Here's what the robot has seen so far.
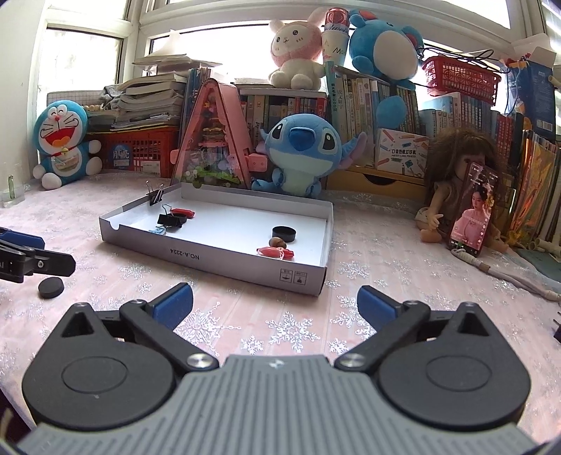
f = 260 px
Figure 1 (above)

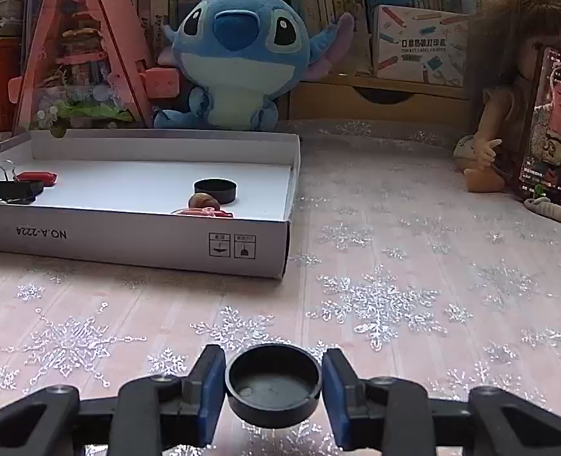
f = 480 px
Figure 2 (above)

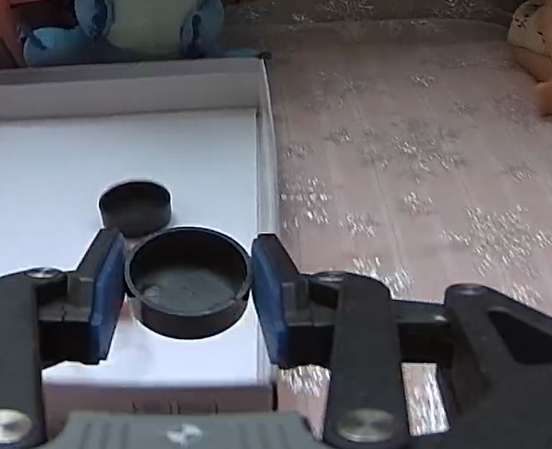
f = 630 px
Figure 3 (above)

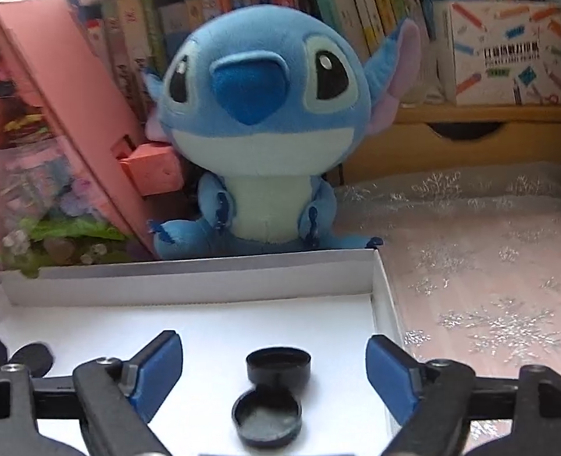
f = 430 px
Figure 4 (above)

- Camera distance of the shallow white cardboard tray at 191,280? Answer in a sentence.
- The shallow white cardboard tray at 191,280 sits about 286 mm away.
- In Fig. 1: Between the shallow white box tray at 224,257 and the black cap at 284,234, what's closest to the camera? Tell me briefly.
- That's the shallow white box tray.
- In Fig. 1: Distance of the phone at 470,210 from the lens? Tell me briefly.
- I'd estimate 378 mm.
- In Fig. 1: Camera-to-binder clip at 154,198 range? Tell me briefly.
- The binder clip at 154,198 sits about 421 mm away.
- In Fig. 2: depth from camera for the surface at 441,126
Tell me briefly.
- 576 mm from the camera.
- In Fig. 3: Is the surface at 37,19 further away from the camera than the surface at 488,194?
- yes
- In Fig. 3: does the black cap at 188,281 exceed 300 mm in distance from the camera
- no
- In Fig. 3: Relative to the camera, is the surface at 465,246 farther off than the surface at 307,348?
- yes
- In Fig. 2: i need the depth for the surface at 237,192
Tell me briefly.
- The depth is 405 mm.
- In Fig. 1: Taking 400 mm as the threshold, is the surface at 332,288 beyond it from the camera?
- no
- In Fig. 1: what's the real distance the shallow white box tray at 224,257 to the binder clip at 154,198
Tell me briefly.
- Close to 237 mm.
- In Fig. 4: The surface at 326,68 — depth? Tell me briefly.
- Around 259 mm.
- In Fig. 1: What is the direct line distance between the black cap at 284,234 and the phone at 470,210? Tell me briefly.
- My estimate is 341 mm.
